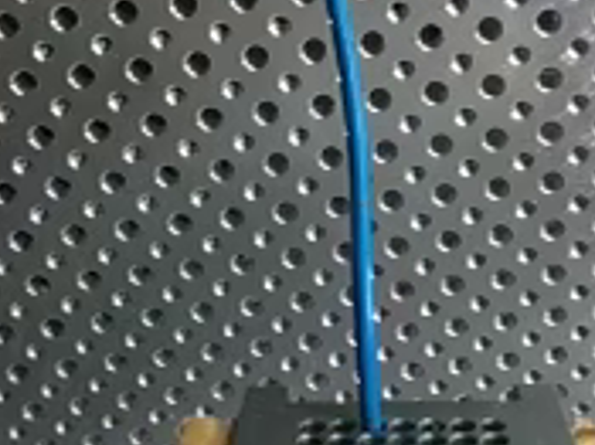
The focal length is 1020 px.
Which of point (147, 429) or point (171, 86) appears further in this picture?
point (147, 429)

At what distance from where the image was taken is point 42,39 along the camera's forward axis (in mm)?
359

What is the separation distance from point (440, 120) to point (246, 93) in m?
0.069

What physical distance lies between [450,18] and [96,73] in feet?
0.400

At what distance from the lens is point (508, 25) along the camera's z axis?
0.348 metres

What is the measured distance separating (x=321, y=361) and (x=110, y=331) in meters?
0.085

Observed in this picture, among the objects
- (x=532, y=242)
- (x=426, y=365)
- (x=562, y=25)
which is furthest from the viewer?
(x=426, y=365)

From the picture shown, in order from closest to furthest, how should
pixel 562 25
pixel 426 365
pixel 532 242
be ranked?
pixel 562 25 → pixel 532 242 → pixel 426 365

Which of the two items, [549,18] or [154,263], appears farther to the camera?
[154,263]

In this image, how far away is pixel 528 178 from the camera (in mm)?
374

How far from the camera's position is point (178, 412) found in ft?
1.425

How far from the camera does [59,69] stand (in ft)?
1.195

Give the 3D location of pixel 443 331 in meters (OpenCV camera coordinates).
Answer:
(0.059, 0.044, 0.408)

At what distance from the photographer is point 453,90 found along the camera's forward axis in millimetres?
360

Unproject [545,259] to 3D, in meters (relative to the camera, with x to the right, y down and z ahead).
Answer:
(0.096, 0.014, 0.390)

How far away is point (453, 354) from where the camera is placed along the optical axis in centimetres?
41.4

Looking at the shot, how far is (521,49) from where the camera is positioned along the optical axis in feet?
1.165

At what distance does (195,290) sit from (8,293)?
0.236 ft

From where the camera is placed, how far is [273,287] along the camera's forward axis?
0.405 metres

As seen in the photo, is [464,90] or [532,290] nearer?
[464,90]

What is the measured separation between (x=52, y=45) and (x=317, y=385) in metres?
0.169

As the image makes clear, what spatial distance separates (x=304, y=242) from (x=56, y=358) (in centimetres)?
11.5

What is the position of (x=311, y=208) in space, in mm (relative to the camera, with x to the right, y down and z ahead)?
(5, -5, 385)
